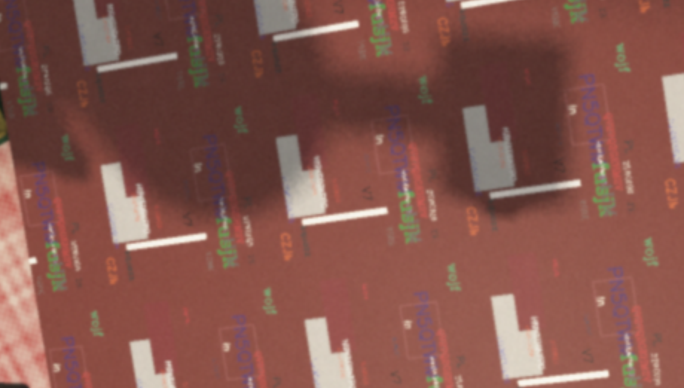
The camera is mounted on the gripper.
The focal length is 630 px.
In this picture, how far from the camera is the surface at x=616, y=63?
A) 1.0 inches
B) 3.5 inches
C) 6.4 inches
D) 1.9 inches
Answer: C
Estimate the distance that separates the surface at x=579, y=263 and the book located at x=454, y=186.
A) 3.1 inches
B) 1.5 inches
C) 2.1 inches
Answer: B
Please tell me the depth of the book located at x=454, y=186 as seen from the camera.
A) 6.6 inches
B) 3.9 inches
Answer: A
